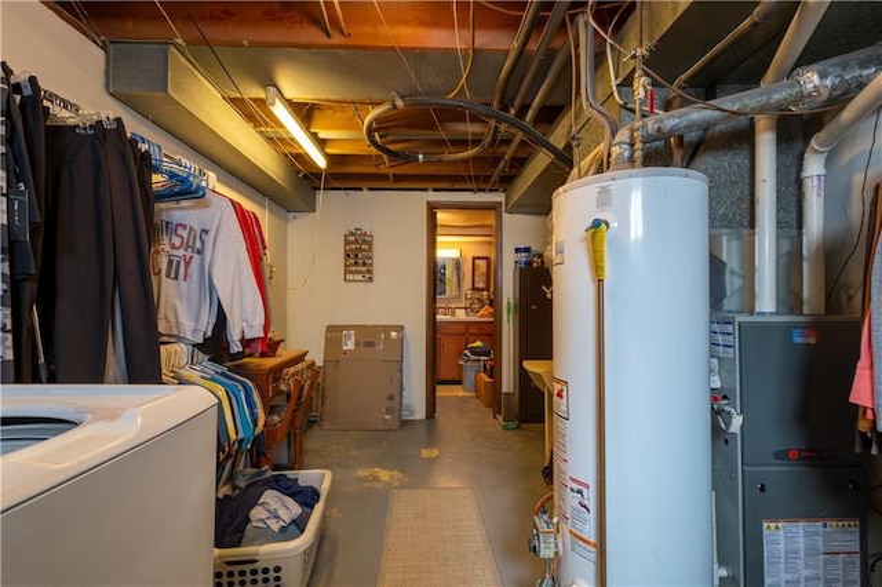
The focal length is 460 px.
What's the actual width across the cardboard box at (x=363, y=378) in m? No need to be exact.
0.8
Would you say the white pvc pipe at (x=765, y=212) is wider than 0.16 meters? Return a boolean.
False
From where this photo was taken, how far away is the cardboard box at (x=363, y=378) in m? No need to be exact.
4.4
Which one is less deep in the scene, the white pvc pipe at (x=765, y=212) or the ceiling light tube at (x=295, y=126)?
white pvc pipe
